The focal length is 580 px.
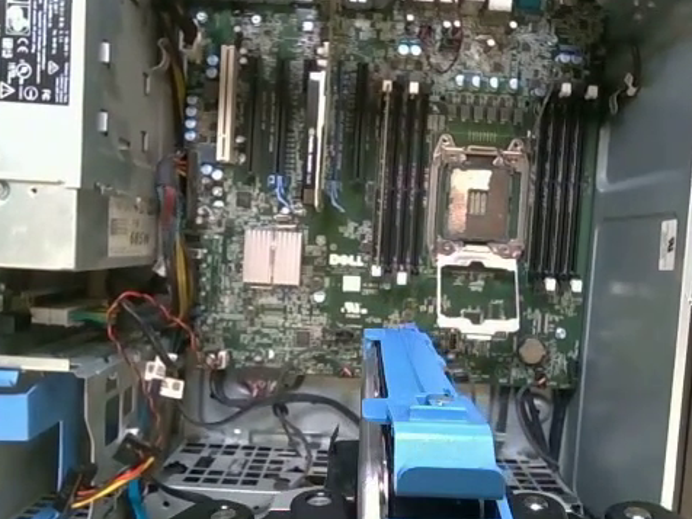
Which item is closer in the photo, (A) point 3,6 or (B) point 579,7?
(A) point 3,6

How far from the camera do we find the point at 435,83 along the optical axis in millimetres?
461

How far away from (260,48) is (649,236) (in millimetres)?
319

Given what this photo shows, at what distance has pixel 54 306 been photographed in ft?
1.259

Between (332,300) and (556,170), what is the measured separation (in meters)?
0.209

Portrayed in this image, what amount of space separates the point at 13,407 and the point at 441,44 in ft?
1.278

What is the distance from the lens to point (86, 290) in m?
0.415

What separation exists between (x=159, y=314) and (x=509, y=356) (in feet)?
0.907

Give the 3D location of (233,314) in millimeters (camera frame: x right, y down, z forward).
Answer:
(-92, 45, 471)

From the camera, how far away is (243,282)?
1.536ft

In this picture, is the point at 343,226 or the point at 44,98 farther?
the point at 343,226

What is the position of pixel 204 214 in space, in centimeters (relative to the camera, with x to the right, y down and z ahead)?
(-11.2, -3.5, 46.2)

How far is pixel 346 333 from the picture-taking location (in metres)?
0.464

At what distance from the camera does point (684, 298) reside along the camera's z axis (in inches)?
12.65

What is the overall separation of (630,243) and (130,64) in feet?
1.170

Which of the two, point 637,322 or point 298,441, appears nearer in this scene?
point 637,322

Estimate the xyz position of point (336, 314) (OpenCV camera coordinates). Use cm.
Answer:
(-0.7, 4.5, 46.9)

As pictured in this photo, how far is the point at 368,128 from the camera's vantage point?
46.2 centimetres

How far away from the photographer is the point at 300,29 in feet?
1.520

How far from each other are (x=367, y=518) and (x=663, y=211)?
1.085 feet

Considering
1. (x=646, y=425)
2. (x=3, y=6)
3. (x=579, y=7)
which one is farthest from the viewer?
(x=579, y=7)

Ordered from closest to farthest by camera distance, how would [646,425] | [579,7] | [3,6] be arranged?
1. [3,6]
2. [646,425]
3. [579,7]

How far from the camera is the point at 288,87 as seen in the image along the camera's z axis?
18.24 inches
